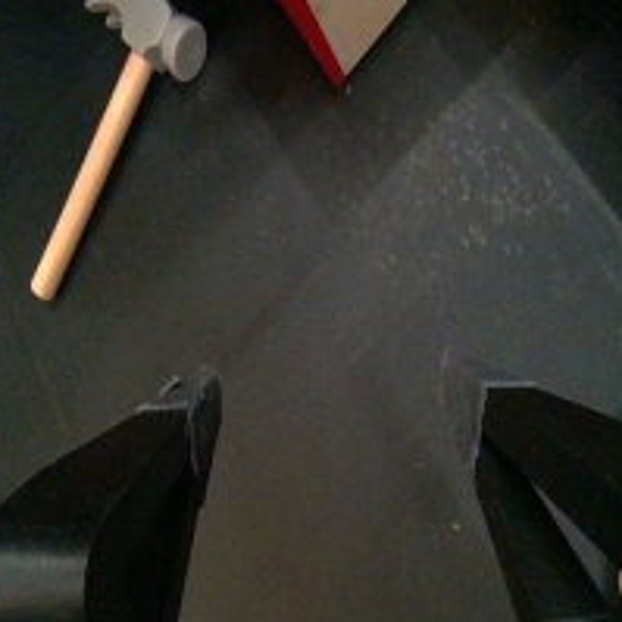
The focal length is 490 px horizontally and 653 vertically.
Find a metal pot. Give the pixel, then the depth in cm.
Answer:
I don't see the metal pot anywhere in the frame.
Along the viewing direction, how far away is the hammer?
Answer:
30.3 centimeters from the camera.
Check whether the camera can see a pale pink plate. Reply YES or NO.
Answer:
NO
